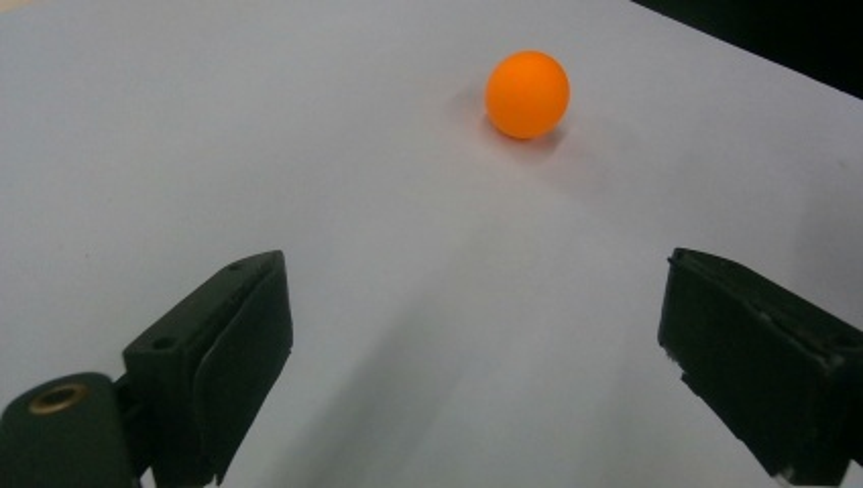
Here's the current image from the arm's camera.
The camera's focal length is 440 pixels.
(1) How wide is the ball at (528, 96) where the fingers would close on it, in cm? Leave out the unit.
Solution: 3.9
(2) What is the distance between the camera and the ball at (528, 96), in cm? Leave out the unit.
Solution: 19.8
